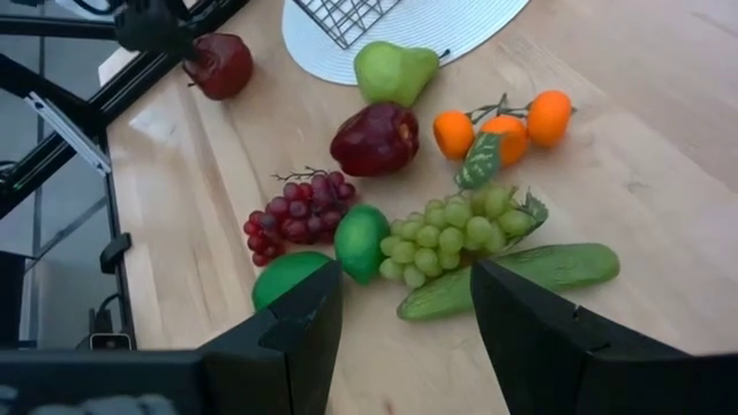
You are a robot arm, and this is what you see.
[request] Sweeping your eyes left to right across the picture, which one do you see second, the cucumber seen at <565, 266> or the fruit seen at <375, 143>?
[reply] the cucumber
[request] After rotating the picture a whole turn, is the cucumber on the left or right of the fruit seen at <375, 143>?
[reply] right
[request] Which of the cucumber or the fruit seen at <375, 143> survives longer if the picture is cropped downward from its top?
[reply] the cucumber
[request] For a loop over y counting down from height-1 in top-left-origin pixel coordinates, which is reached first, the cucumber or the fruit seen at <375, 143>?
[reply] the cucumber
